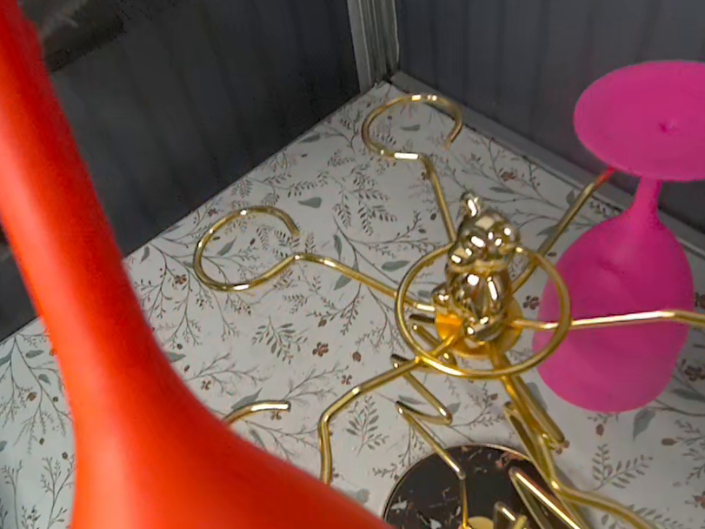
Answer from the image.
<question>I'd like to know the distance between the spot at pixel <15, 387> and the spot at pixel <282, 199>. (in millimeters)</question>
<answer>378</answer>
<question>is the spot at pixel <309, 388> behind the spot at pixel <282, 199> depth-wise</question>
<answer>no</answer>
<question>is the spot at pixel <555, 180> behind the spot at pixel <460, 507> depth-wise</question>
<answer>yes</answer>
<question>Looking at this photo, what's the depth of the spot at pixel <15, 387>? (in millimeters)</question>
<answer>624</answer>
